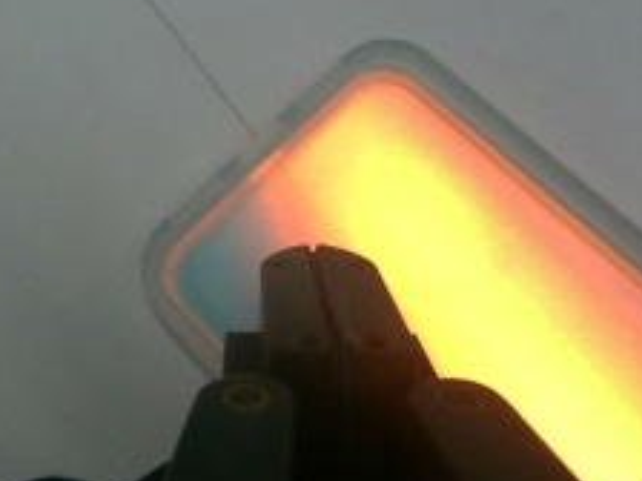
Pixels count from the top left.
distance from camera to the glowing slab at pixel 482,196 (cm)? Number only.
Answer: 12.9
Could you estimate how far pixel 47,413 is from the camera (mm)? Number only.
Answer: 119
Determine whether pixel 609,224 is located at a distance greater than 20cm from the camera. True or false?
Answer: False.
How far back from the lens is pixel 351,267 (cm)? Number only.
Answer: 9.7
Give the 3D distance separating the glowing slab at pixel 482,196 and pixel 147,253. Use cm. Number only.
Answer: 6.9
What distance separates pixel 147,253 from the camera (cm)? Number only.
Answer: 12.7
